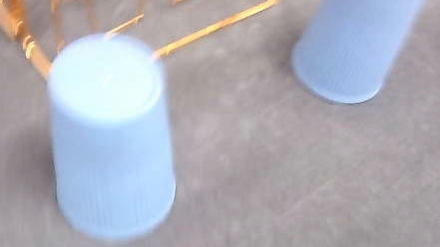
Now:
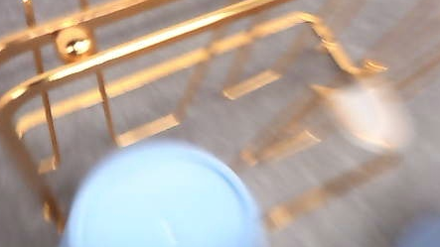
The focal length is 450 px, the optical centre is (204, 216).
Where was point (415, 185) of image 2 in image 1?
[298, 13]
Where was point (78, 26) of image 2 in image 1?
out of view
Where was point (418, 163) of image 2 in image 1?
[298, 0]
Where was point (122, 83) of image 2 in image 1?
out of view
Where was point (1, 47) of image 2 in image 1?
out of view
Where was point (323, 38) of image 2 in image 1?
out of view
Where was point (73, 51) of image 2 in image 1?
out of view
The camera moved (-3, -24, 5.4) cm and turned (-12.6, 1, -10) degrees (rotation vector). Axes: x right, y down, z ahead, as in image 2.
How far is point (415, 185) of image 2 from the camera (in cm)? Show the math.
Match in image 1: (298, 13)
Lens distortion: small
With the camera's turn undone = (298, 13) rotated by (12.6, -1, 10) degrees = (349, -97)
Shift in y = -97 − 185 = -282 px
Pixels from centre = -97 − 216 = -313 px
Depth = (focal length × move down − pixels from centre × move ahead) ÷ shift = (450 × (-24) − (-313) × 5.4) ÷ (-282) = (-10800 − (-1690.2)) ÷ (-282) = -9109.8 ÷ (-282) = 32.3 cm
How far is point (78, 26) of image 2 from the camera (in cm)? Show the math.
Match in image 1: out of view, so can't triangulate
Depth by eye ≈ 11.1 cm
